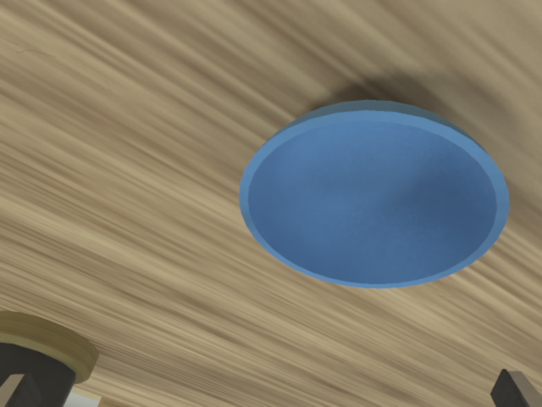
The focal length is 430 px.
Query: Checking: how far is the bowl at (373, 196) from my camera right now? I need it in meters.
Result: 0.153
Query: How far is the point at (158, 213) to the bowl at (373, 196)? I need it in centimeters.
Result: 9.6
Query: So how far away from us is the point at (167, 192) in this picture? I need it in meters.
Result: 0.180
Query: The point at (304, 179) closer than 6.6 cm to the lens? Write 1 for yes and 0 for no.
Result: 0
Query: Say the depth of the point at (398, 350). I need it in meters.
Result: 0.246
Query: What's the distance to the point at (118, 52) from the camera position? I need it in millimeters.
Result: 133
